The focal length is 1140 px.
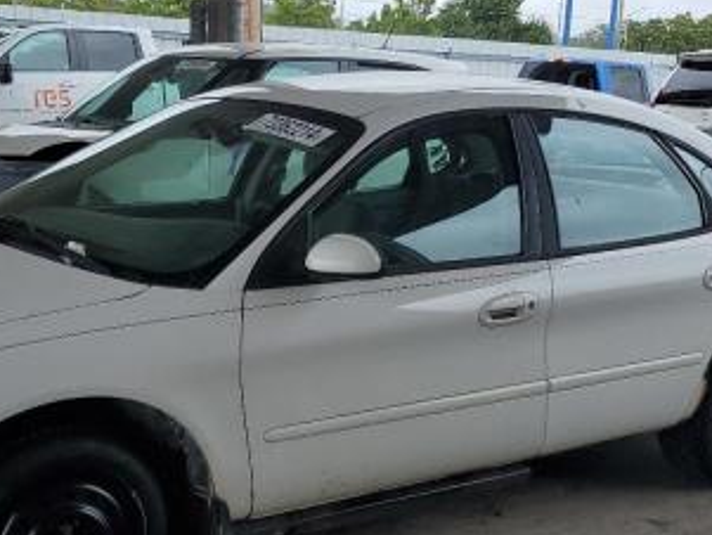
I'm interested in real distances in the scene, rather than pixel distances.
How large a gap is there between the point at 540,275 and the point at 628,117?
884 millimetres

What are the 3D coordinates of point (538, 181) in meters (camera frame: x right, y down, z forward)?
(0.61, -0.29, 3.97)

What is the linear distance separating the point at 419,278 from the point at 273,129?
0.74 metres

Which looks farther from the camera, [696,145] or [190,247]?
[696,145]

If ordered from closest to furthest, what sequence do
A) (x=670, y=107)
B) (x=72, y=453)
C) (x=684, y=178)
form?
1. (x=72, y=453)
2. (x=684, y=178)
3. (x=670, y=107)

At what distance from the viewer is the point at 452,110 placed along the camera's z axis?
3.87 metres

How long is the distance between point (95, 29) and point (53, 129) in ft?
21.6

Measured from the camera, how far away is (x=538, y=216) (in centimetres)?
393

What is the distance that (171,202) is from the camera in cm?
381

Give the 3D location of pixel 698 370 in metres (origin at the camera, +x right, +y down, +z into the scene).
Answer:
(1.31, 0.40, 4.45)

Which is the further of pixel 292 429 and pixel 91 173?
pixel 91 173

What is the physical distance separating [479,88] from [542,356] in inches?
37.8

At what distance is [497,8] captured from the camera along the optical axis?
257 ft

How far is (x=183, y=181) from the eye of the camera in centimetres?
398

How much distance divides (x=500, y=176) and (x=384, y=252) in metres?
0.58

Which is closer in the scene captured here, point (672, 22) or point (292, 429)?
point (292, 429)

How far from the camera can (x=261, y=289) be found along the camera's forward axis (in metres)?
3.23

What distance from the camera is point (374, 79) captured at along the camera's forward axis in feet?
13.9

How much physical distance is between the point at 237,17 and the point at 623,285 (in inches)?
284

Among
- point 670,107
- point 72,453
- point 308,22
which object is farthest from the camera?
point 308,22

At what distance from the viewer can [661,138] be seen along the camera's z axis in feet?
14.7

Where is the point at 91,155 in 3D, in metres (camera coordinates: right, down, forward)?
(-0.98, -0.41, 4.18)

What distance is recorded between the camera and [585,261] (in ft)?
13.1
